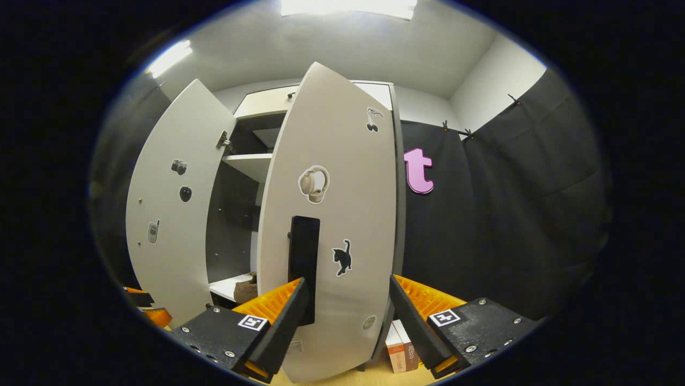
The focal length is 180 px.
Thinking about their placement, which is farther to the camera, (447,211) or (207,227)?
(447,211)

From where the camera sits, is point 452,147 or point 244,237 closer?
point 244,237

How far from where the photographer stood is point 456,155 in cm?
89.2

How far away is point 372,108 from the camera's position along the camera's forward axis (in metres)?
0.341

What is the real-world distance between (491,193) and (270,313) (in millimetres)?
1037

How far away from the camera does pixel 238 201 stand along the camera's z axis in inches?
20.93

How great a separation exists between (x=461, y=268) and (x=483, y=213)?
355mm

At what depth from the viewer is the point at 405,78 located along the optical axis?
61.21 inches

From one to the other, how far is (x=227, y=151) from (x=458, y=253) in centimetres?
111.0

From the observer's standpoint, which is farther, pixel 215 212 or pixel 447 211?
pixel 447 211

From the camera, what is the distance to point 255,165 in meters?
0.472

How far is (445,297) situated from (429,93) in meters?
2.499

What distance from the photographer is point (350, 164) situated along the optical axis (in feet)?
0.865

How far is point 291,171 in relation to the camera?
0.195 m

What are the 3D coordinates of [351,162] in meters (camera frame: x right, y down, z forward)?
(0.013, -0.053, 0.266)

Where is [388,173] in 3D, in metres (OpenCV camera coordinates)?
(0.093, -0.045, 0.336)

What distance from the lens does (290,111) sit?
201 mm
